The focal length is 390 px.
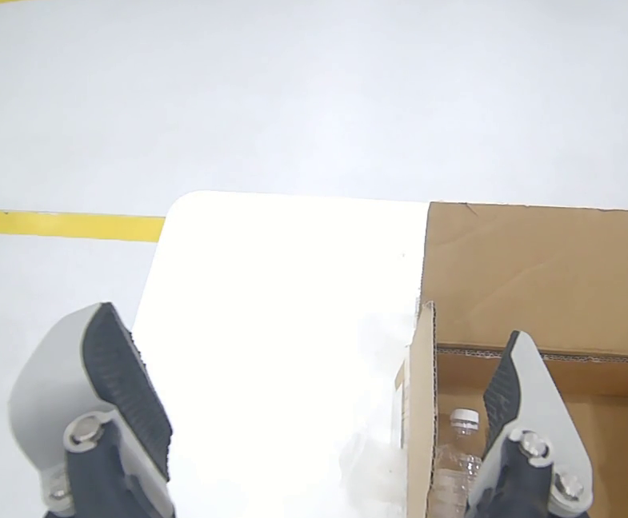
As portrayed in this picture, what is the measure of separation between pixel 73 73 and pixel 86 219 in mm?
821

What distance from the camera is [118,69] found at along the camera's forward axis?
5.797 ft

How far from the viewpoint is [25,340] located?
1193mm

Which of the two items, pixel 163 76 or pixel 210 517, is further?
pixel 163 76

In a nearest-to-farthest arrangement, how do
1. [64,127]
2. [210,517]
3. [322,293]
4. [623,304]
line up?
1. [623,304]
2. [210,517]
3. [322,293]
4. [64,127]

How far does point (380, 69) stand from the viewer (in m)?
1.649

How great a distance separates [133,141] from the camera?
5.112ft

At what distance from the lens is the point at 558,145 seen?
1418mm

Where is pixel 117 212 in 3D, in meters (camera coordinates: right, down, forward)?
(-0.706, -0.167, 1.405)

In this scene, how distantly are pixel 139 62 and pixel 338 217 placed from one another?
163.5 centimetres

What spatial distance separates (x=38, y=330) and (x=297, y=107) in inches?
48.00

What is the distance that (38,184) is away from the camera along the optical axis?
4.911 ft

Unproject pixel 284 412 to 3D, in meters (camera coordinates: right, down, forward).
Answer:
(-0.037, 0.190, 0.459)

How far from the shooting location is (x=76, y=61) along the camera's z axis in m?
1.820

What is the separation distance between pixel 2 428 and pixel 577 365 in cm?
144.9

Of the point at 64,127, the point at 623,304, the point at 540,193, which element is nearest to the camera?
the point at 623,304

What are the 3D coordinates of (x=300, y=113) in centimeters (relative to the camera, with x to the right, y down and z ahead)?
(-5.2, -55.6, 156.3)

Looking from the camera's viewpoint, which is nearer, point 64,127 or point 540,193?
point 540,193

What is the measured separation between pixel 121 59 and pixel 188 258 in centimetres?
165.0

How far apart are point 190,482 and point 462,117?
4.962 ft

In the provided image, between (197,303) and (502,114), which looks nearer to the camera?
(197,303)

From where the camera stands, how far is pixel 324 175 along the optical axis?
1.416 m

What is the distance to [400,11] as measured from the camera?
1.813 metres
